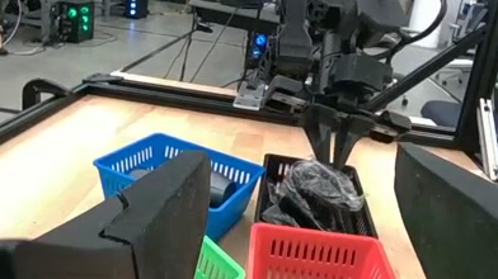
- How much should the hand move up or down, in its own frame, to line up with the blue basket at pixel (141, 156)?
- Go 194 millimetres down.
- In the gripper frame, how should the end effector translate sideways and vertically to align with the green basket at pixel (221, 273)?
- Go 42 millimetres left and 183 millimetres down.
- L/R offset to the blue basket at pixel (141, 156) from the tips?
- Something like 157 millimetres left.
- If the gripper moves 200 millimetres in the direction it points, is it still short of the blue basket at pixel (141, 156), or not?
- yes
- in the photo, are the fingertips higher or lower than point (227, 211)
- The fingertips are higher in the photo.
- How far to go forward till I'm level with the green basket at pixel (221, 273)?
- About 145 millimetres.
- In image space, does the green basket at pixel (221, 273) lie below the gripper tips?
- Yes.
